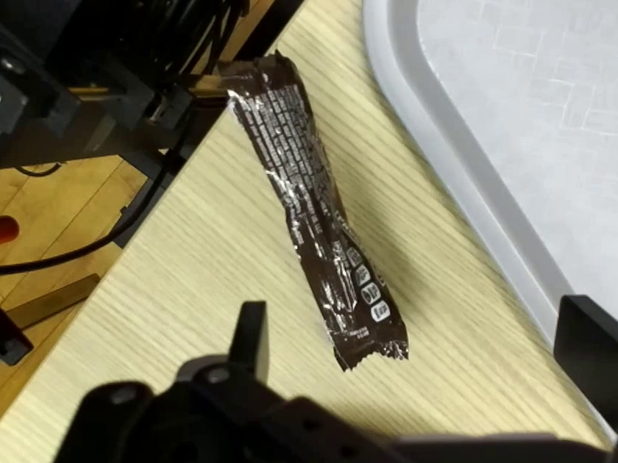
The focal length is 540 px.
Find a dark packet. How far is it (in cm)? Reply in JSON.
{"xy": [263, 83], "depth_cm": 20.2}
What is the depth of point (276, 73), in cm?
20.4
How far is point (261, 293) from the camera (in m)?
0.254
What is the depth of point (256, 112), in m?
0.200
